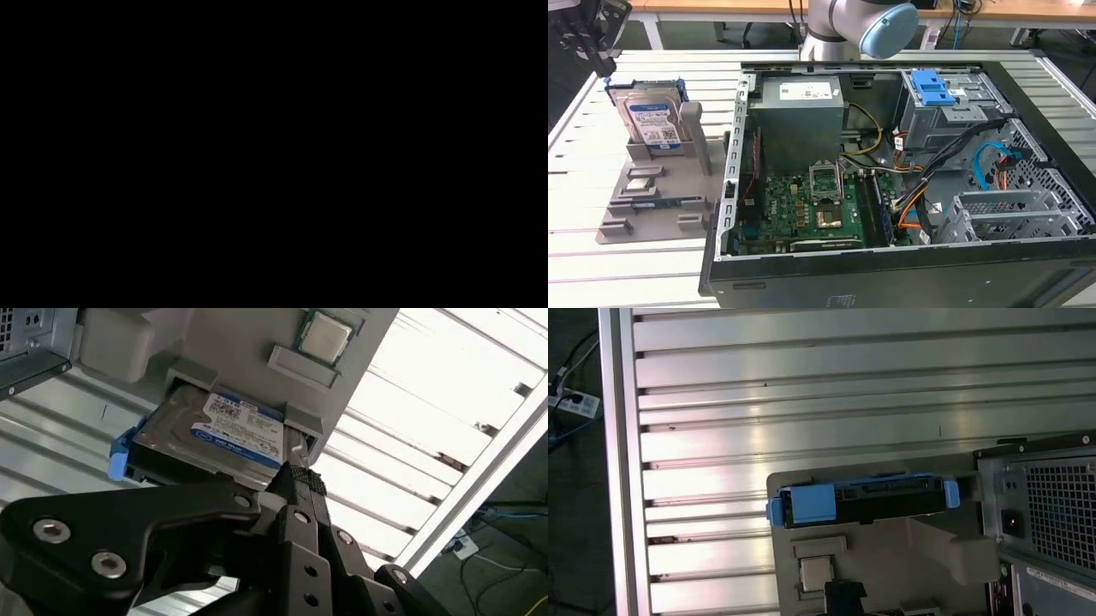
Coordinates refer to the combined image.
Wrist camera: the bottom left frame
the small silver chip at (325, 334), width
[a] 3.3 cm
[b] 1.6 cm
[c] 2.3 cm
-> a
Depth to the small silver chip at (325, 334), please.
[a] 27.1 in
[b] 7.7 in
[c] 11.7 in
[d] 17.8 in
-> c
